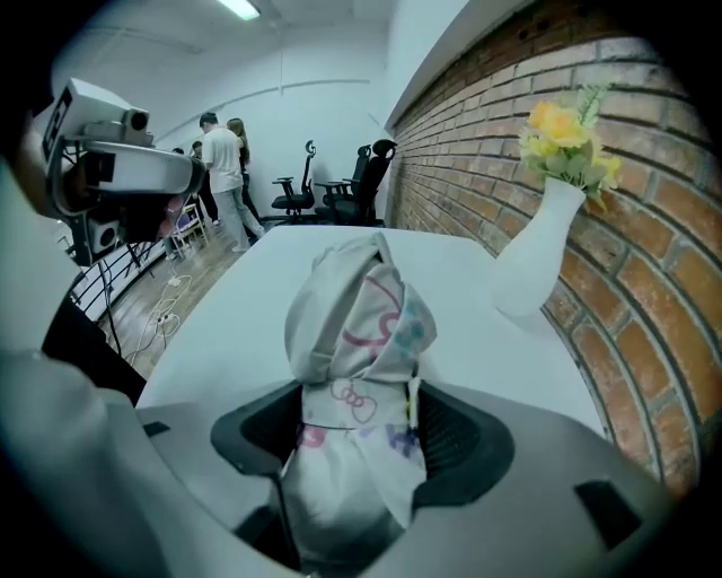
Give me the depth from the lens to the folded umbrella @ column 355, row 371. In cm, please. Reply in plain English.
The distance between the lens and the folded umbrella @ column 355, row 371 is 7.3 cm.

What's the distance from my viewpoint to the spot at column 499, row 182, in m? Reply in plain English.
In this image, the depth of the spot at column 499, row 182 is roughly 0.332 m.

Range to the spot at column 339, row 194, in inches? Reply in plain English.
The spot at column 339, row 194 sits 75.3 in from the camera.

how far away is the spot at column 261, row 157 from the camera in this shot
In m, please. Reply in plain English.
Looking through the camera, the spot at column 261, row 157 is about 1.831 m away.

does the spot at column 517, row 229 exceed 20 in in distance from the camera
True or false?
false

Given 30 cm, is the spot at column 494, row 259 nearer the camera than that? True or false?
false

